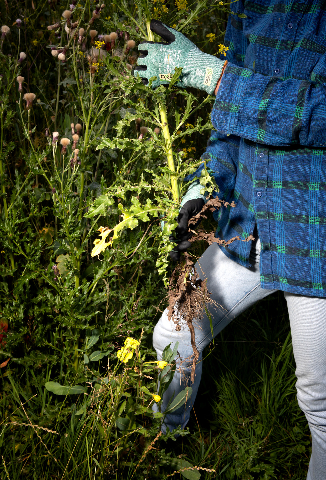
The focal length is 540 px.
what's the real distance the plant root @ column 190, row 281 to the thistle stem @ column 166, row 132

approximately 31.4 centimetres

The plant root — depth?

approximately 115.2 centimetres

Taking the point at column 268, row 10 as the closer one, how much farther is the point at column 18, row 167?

approximately 46.5 centimetres

